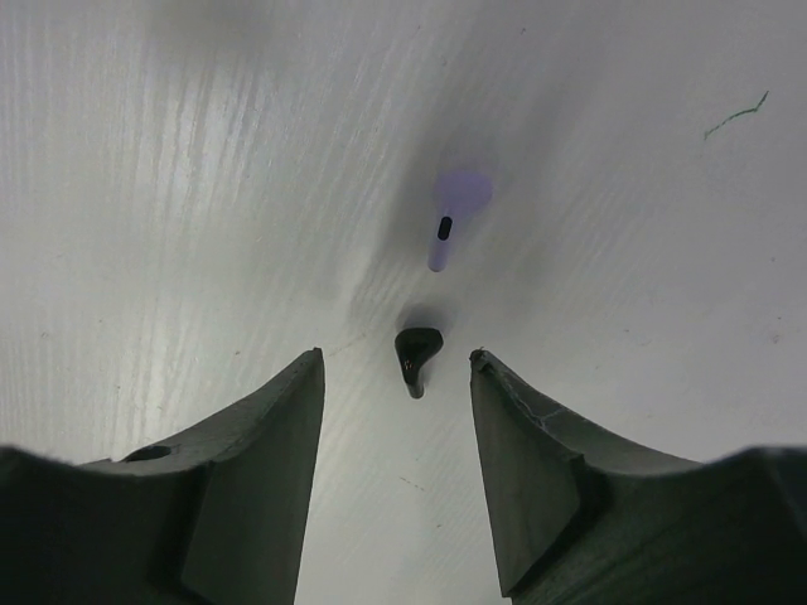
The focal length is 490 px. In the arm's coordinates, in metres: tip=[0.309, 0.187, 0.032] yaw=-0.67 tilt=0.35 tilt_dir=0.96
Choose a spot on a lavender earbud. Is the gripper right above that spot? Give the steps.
Lavender earbud: at (463, 192)
Spot straight below the gripper: (399, 319)
Error right in the picture ≈ 0.018 m
Error up in the picture ≈ 0.048 m
Picture right, in the arm's axes = (cos(yaw), sin(yaw)) = (cos(-0.67), sin(-0.67)) = (0.784, -0.621)
Picture up, in the arm's axes = (-sin(yaw), cos(yaw)) = (0.621, 0.784)
Move = error right * picture right + error up * picture up = 0.018 * (0.784, -0.621) + 0.048 * (0.621, 0.784) = (0.044, 0.026) m
Target = tip + move = (0.309, 0.187) + (0.044, 0.026) = (0.353, 0.213) m
Length of the move = sqrt(0.044^2 + 0.026^2) = 0.051 m
Lined up (within 0.02 m)? 0.051 >= 0.02, so no
